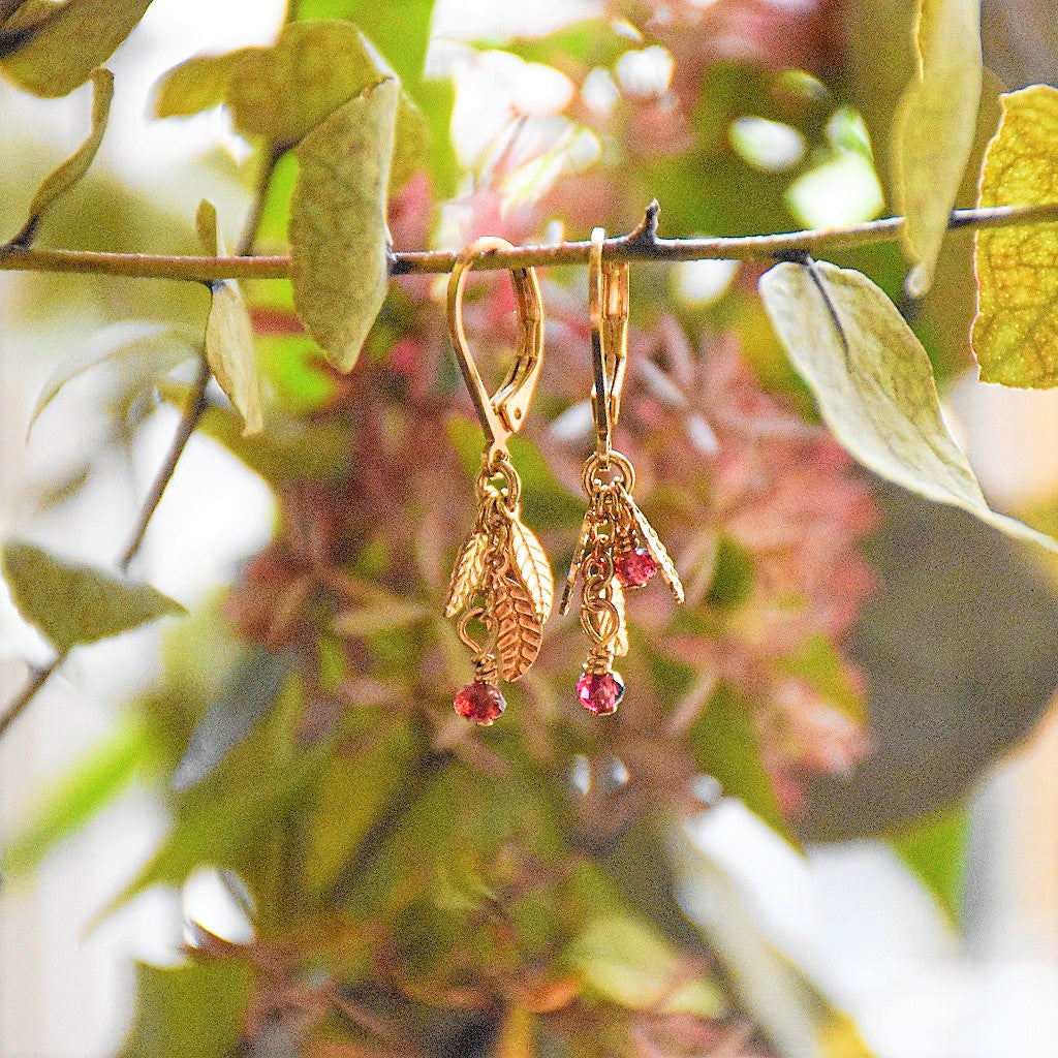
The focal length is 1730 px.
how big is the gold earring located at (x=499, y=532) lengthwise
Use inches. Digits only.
1.5

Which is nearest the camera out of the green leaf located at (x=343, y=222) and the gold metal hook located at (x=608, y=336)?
green leaf

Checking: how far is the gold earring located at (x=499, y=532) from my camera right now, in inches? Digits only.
5.2

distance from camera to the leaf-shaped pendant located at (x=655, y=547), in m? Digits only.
0.129

